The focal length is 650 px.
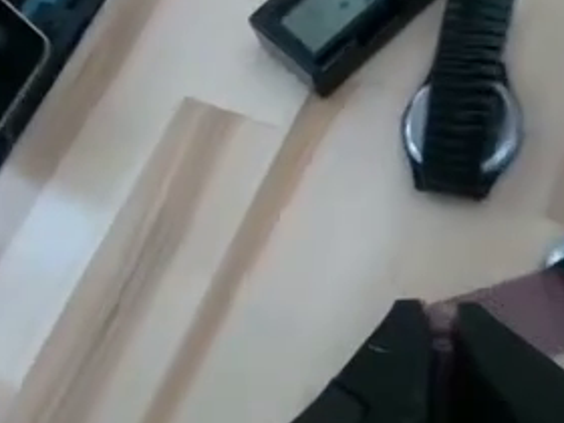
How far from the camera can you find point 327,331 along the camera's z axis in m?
0.193

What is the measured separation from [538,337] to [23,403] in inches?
6.24

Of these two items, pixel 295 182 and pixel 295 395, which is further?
pixel 295 182

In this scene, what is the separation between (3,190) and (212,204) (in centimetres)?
8.2

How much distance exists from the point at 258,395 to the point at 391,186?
7.5 cm

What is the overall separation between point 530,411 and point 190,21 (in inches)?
8.58

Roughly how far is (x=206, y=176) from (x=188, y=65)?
0.047 metres

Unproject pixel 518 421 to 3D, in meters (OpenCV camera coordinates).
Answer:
(0.024, 0.021, 0.063)

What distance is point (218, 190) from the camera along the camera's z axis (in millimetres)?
223

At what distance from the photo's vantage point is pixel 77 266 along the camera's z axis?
22.9 centimetres

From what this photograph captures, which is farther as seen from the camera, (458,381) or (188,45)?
(188,45)

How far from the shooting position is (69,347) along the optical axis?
21.8 cm

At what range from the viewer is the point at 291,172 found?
21.7cm

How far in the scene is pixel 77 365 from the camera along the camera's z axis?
21.5 cm

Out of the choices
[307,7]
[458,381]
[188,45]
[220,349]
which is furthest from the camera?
[188,45]

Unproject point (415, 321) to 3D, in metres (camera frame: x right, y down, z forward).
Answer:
(0.020, 0.016, 0.094)

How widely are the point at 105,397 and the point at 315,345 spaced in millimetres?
67

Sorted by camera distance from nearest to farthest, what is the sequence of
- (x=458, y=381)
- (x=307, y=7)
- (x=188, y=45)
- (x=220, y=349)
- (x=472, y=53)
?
(x=458, y=381)
(x=472, y=53)
(x=220, y=349)
(x=307, y=7)
(x=188, y=45)

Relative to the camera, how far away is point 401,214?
0.653ft

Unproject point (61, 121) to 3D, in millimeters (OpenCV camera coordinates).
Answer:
(-79, -33, 254)

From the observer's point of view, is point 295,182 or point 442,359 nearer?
point 442,359

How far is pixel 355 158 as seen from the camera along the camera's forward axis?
21.1 cm

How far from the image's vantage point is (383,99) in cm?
21.5
